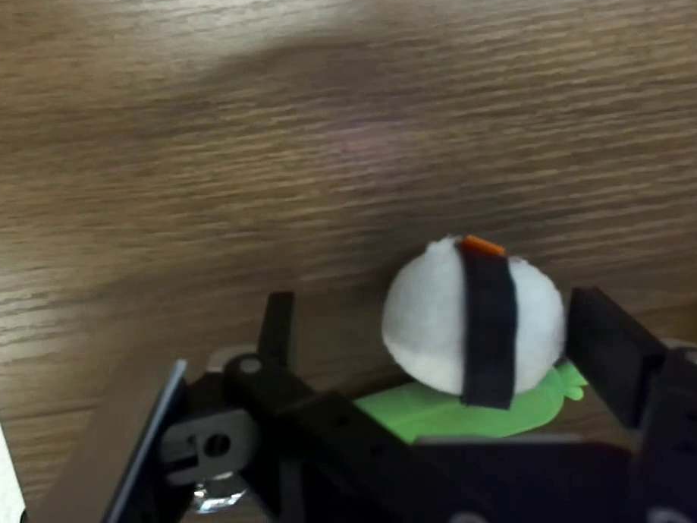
Query: gripper aperture needed for the small plush toy near <472, 309>? Round it.
Result: ~0.05 metres
